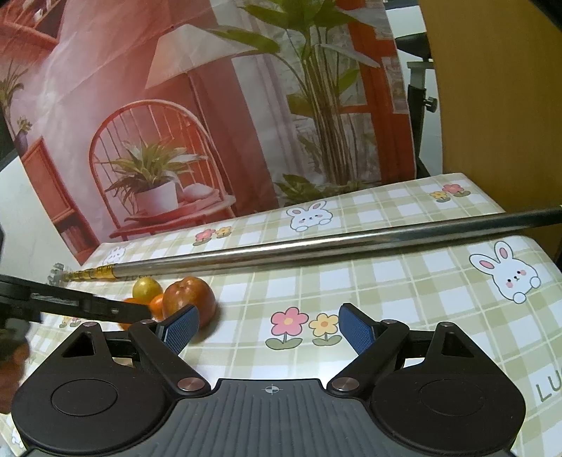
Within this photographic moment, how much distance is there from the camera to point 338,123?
572mm

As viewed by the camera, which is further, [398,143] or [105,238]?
[105,238]

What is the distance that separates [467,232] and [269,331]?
10.96 inches

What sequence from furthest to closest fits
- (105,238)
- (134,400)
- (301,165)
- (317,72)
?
(105,238), (301,165), (317,72), (134,400)

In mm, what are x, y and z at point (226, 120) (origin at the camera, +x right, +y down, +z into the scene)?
(-108, -307, 586)

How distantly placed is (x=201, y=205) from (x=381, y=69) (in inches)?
23.91

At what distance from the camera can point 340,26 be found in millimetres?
429

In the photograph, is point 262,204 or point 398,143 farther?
point 262,204

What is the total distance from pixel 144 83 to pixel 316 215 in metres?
0.54

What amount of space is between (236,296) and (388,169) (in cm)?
52.7

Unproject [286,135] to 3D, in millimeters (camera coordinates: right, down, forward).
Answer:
(38, -272, 605)

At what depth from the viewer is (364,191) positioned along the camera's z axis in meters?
0.47

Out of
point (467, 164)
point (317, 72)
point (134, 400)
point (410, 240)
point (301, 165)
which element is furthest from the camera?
point (301, 165)

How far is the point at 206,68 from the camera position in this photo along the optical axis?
1.657 feet

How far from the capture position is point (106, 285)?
0.46 meters

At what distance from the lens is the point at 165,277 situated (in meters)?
0.42

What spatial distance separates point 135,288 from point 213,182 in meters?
0.41

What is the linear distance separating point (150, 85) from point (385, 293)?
0.68m

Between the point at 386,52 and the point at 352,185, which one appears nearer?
the point at 386,52

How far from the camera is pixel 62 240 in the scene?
903 millimetres

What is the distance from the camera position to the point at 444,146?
0.43m

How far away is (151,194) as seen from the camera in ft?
2.33

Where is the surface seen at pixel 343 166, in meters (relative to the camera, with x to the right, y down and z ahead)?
(0.186, -0.205, 0.635)
